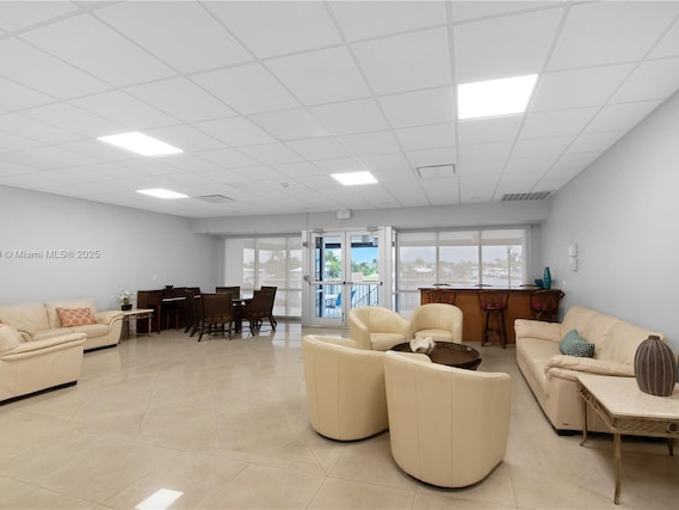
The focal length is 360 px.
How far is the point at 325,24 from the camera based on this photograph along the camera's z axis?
81.4 inches

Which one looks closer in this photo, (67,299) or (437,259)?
(67,299)

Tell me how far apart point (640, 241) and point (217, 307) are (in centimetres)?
671

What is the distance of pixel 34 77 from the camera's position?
8.44 ft

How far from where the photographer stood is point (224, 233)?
9.86 m

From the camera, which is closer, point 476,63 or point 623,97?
point 476,63

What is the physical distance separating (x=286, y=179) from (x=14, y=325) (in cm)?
481

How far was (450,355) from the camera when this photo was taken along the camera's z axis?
408 centimetres

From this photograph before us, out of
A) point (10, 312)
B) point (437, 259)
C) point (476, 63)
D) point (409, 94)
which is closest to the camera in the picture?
point (476, 63)

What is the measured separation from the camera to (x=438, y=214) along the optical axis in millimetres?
7930

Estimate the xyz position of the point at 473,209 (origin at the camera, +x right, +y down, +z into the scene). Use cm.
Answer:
(283, -97, 777)

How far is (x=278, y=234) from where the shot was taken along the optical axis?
1028 centimetres

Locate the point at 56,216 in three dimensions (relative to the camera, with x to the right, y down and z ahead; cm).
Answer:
(-519, -70, 644)

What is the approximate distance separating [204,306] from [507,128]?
623 centimetres

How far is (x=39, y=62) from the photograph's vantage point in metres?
2.40

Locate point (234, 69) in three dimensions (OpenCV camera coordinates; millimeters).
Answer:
(-744, -1305, 2520)

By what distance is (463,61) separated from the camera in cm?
245

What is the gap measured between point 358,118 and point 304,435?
290cm

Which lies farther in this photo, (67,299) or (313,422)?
(67,299)

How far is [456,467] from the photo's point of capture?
7.63 feet

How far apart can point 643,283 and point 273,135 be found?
12.7ft

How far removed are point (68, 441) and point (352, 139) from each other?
12.6ft

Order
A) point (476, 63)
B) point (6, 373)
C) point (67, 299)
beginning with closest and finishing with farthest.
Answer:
1. point (476, 63)
2. point (6, 373)
3. point (67, 299)
